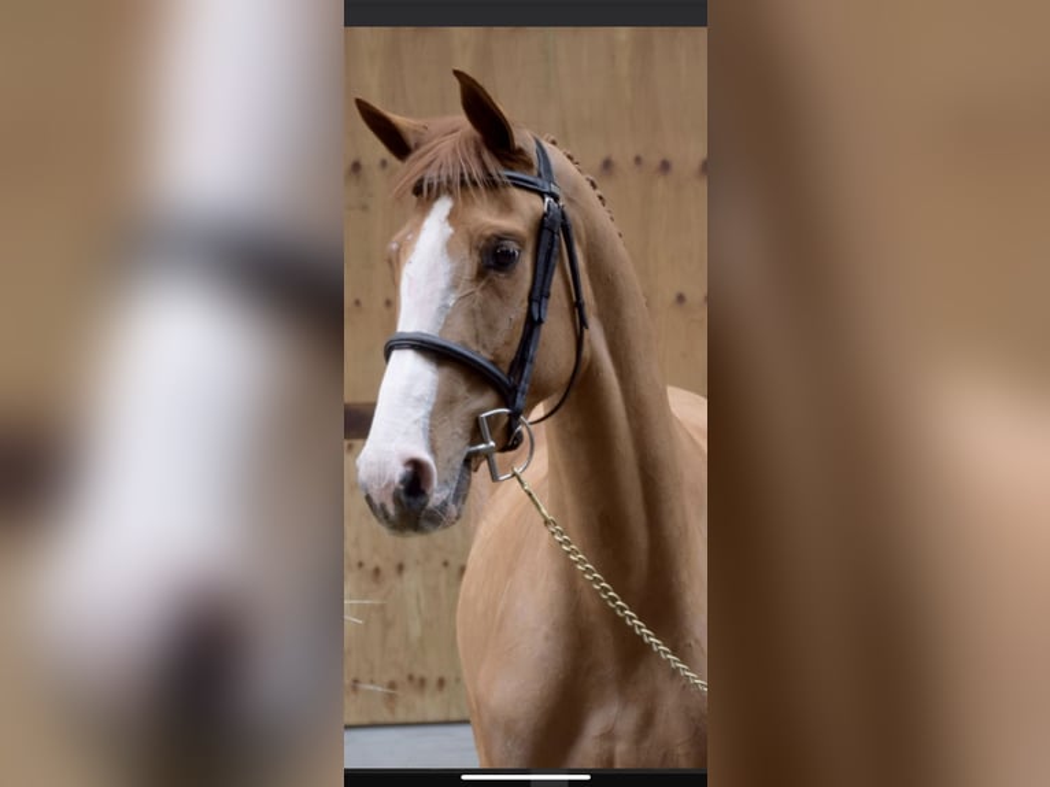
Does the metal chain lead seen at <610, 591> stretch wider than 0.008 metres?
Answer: yes
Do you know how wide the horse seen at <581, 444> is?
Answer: 0.56 metres
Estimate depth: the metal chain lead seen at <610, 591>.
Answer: 2.49 metres
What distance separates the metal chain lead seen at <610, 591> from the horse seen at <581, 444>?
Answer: 0.24 metres
